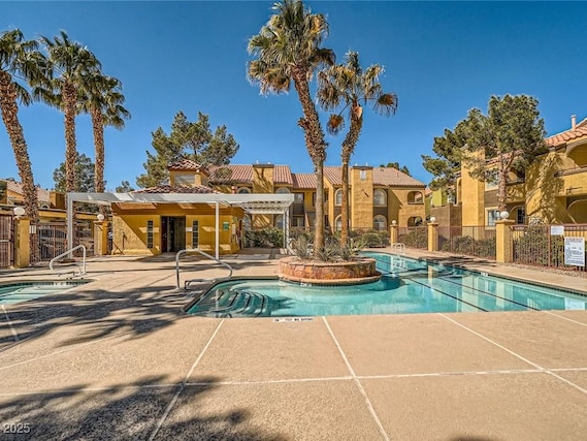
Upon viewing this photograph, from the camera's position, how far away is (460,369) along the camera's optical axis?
394 centimetres

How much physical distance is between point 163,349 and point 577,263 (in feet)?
49.5

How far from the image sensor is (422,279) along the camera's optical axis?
13.1 m

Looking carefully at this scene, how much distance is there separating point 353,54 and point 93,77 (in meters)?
14.8

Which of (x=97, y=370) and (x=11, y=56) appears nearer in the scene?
(x=97, y=370)

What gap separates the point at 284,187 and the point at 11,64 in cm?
2420

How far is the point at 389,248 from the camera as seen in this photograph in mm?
28348

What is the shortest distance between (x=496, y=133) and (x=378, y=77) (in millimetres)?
8900

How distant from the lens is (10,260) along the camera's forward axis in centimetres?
1487

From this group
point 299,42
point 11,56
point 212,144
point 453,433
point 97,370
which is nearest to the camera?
point 453,433

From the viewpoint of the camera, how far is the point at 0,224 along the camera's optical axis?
48.3 feet

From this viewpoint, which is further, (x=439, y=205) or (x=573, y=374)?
(x=439, y=205)

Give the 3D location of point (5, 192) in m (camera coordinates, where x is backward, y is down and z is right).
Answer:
(-35.32, -3.00, -30.91)

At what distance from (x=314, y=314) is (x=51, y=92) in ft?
65.3

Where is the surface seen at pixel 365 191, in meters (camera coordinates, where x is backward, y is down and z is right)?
(-35.04, -3.18, 7.97)

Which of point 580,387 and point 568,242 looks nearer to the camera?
point 580,387

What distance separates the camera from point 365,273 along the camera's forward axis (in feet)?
38.7

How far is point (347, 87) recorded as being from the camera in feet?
54.0

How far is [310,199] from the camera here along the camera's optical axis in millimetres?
37366

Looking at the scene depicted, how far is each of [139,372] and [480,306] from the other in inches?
334

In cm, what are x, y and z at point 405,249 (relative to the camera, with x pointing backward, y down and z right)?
(-2630, 239, 934)

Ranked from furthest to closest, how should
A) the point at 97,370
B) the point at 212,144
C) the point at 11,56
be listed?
the point at 212,144, the point at 11,56, the point at 97,370

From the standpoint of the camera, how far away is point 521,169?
21.4 meters
